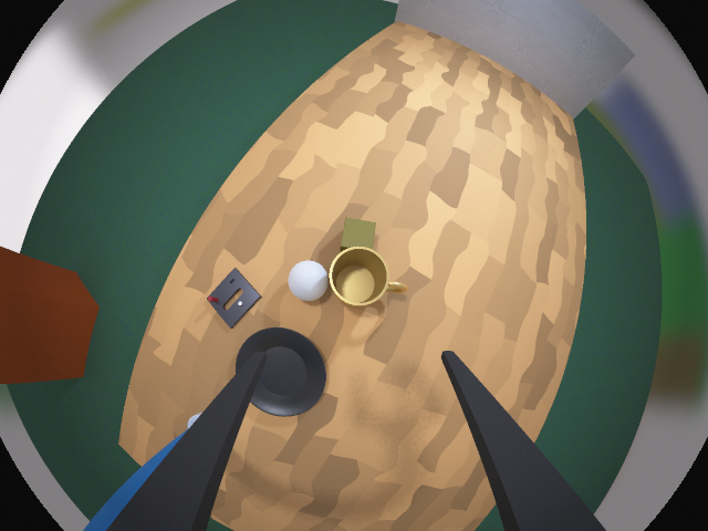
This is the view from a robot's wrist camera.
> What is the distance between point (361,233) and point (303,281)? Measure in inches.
~5 inches.
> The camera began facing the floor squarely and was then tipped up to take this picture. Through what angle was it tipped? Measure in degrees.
~13 deg.
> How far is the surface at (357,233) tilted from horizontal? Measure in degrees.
~0 deg.
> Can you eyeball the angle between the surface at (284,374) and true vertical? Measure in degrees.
~90 deg.
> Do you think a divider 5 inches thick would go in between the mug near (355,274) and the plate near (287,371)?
No.
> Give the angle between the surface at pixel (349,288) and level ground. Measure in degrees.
~0 deg.
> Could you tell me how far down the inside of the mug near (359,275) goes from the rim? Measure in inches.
~3 inches.
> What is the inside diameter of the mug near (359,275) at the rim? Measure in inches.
~3 inches.
